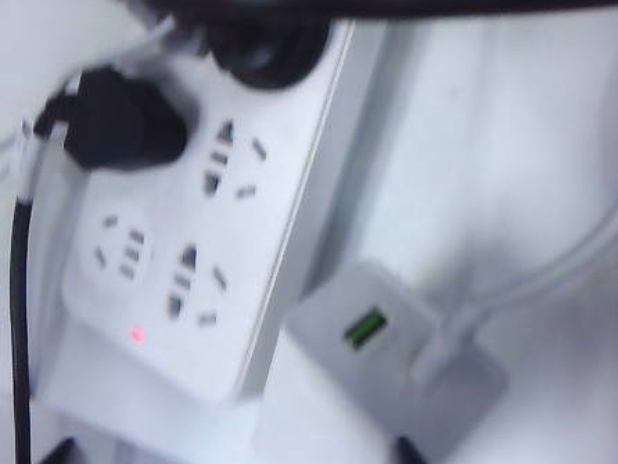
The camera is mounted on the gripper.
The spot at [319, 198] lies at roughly 18.9 cm from the camera.
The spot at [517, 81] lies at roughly 17.3 cm from the camera.
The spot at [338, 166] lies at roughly 19.0 cm from the camera.
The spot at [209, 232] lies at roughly 19.7 cm from the camera.
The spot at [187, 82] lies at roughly 20.2 cm from the camera.
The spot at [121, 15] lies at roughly 25.9 cm from the camera.
